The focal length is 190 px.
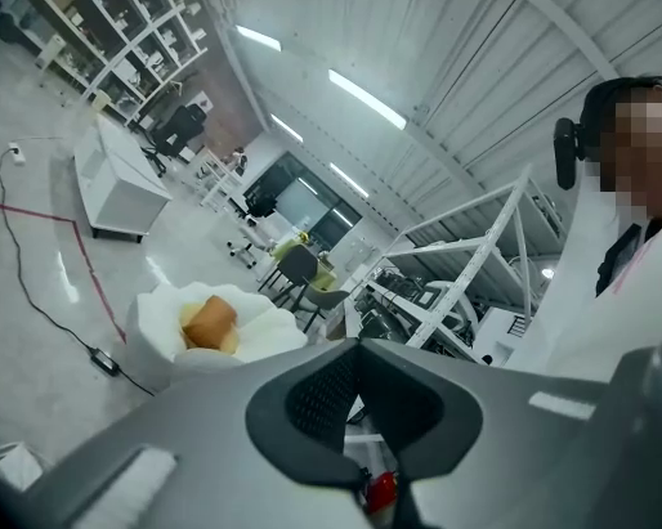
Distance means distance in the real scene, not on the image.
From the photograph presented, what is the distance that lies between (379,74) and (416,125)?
80.1cm

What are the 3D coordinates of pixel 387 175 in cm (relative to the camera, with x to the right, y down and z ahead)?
(111.2, -180.2, 357.1)

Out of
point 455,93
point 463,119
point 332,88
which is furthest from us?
point 332,88

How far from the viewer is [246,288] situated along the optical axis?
2.213m

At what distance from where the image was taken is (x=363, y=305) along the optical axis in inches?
87.84

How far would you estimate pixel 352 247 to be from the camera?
5.407 meters

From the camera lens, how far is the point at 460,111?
4.477ft

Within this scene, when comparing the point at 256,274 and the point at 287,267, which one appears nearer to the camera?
the point at 287,267

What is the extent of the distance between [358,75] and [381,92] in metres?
0.407

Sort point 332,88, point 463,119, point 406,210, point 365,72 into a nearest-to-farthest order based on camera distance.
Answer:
point 463,119 → point 365,72 → point 332,88 → point 406,210

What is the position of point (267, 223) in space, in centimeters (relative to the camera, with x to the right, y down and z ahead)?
(-101.5, -63.8, 299.7)

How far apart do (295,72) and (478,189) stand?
3.708m

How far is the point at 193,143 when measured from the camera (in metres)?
4.001

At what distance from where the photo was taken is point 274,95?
3866 mm

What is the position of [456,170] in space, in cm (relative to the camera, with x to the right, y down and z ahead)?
(154.7, -116.2, 194.5)

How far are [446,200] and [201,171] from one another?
572.6cm

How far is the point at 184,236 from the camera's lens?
1.931m

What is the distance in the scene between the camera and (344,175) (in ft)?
13.995

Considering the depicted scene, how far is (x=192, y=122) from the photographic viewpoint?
82.61 inches

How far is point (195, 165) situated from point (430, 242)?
18.259 feet

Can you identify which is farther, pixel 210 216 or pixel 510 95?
pixel 210 216

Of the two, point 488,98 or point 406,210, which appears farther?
point 406,210

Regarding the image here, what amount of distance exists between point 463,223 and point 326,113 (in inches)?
134.39
